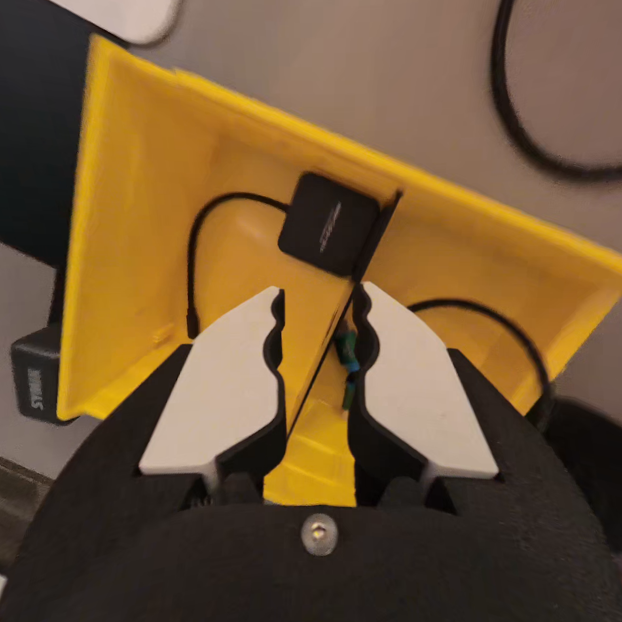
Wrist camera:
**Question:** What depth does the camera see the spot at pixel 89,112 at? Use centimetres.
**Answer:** ~14.8 cm

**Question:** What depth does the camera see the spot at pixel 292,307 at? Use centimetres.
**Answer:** ~26.9 cm

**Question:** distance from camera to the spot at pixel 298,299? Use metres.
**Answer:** ~0.265 m

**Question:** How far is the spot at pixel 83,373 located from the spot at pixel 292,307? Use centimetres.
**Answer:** ~14.9 cm

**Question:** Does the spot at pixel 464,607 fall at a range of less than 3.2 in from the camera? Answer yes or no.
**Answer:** yes

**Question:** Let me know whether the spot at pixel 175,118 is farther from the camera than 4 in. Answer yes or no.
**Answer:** yes

